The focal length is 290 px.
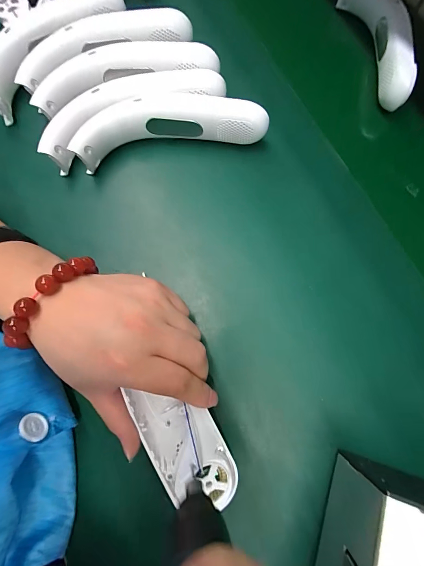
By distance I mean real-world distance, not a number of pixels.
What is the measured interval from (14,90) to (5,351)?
311 millimetres

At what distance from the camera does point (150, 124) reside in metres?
0.299

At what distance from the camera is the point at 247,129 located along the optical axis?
0.292 meters

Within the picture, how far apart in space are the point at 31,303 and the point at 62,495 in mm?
159

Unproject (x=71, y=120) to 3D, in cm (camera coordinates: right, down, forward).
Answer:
(-14.0, -16.3, 28.9)

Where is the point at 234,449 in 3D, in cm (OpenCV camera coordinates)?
(2.0, 13.9, 25.4)

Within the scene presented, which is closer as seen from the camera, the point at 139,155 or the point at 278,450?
the point at 278,450

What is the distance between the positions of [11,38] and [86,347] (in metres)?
0.349

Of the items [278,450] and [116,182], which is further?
[116,182]

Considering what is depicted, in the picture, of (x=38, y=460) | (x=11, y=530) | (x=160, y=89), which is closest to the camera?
(x=11, y=530)

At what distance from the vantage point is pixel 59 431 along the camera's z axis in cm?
23.7

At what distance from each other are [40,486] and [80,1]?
0.475 metres

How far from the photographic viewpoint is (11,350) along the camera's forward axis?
0.229 m

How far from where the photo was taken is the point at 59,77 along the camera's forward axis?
0.979ft

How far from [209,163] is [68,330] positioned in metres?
0.226

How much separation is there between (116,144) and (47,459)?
29.6 centimetres

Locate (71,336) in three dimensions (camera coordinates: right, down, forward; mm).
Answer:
(-91, 34, 199)

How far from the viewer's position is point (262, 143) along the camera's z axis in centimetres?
31.9

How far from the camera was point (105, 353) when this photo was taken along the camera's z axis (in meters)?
0.192

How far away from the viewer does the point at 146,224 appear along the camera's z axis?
1.143 ft

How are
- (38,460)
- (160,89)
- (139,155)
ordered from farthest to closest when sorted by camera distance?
(139,155)
(160,89)
(38,460)

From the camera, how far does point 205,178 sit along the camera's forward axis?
32.7 centimetres

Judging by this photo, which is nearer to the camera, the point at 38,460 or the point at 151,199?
the point at 38,460
